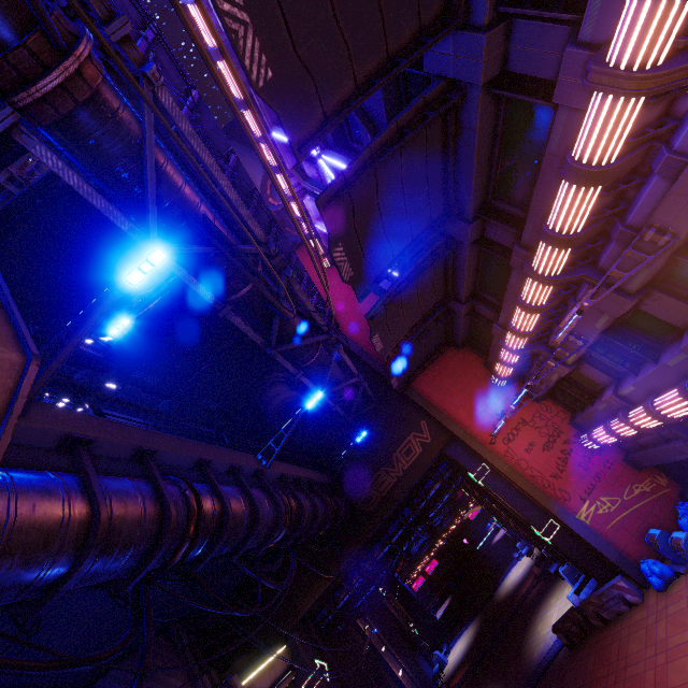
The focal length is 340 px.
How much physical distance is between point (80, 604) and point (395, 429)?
606 inches

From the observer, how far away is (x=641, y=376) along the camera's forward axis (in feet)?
34.9

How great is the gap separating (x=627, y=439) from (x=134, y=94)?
19277mm

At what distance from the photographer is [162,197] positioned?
6.41 meters

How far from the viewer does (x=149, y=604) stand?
6.78 metres

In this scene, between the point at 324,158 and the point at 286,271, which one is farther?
the point at 324,158

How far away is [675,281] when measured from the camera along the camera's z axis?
8.27 m

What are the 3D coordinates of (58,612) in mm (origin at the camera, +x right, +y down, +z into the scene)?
(-7448, 6999, 8977)

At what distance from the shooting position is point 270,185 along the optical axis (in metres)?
21.7

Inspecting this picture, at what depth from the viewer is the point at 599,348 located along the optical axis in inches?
479

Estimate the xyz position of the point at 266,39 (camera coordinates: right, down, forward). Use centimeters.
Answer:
(-108, -421, 475)

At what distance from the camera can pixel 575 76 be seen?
231 inches

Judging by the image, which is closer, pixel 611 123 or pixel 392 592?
pixel 611 123

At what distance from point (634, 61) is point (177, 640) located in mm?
21789

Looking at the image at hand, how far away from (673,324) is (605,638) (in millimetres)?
13209

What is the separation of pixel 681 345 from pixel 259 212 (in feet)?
45.0

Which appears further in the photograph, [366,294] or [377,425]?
[377,425]

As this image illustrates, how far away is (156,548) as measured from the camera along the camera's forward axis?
6285 millimetres

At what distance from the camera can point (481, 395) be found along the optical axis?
18.2 metres

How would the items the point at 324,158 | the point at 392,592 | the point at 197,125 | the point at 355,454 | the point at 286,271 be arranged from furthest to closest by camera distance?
the point at 392,592
the point at 355,454
the point at 324,158
the point at 197,125
the point at 286,271

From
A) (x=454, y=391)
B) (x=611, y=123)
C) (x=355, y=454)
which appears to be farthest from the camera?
(x=355, y=454)

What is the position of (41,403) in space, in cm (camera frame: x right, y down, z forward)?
(-508, 100, 578)

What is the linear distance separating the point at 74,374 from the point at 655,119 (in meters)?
19.8
